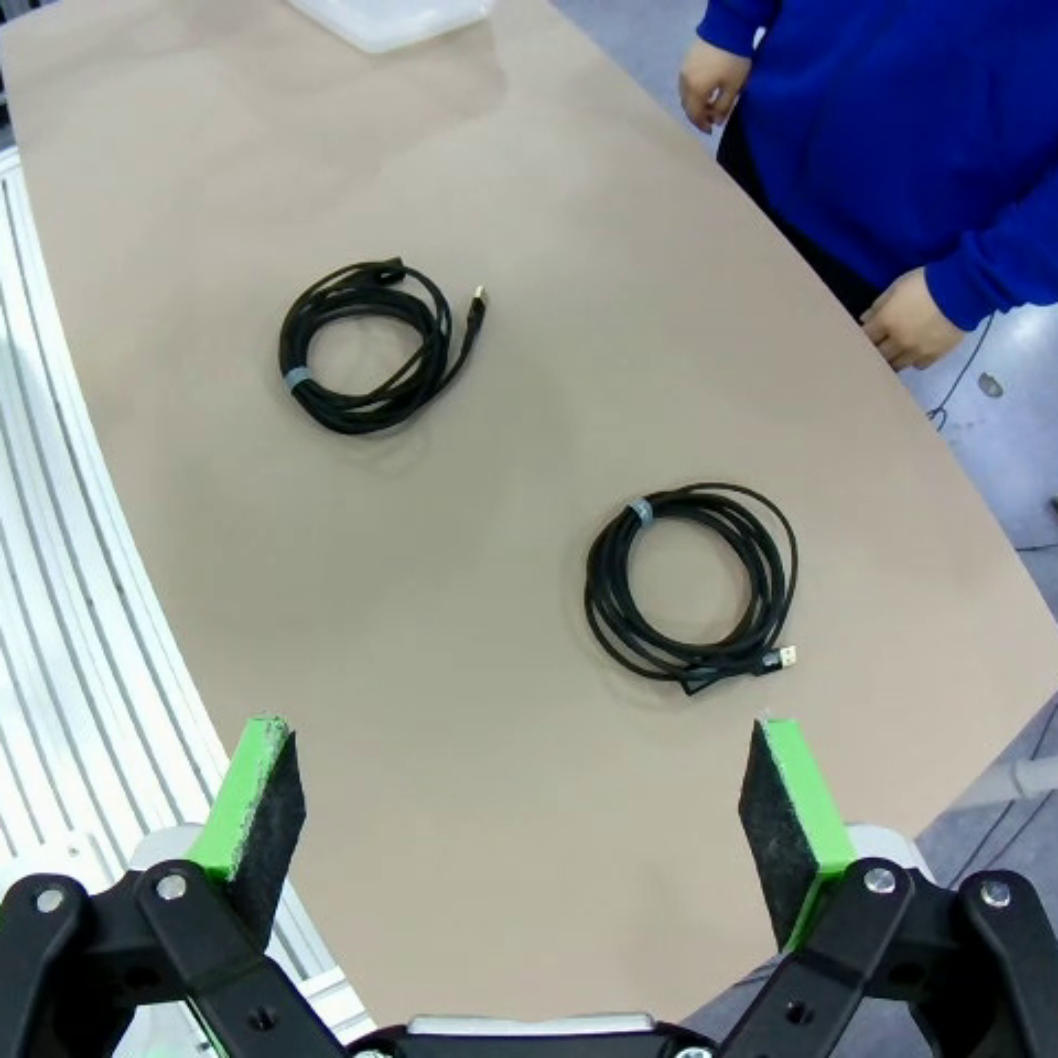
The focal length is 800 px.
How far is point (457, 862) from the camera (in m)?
0.45
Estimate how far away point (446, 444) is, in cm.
54.1
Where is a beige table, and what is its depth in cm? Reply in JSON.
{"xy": [225, 179], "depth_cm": 61.4}
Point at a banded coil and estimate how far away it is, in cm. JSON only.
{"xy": [424, 331], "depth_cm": 56.2}
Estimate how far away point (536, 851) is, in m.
0.45
